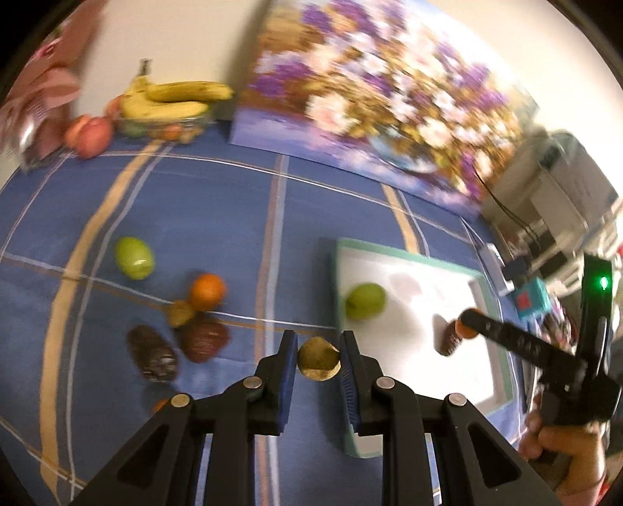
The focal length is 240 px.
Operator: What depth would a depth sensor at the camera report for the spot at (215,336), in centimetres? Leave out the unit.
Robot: 17.5
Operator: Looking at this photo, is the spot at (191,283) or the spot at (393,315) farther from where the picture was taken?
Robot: spot at (393,315)
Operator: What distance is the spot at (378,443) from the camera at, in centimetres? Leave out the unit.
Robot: 18.7
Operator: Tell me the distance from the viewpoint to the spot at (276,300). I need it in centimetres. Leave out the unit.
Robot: 23.6
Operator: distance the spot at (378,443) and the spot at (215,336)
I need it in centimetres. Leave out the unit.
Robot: 18.5
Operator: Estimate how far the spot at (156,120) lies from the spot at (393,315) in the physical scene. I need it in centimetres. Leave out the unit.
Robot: 45.3
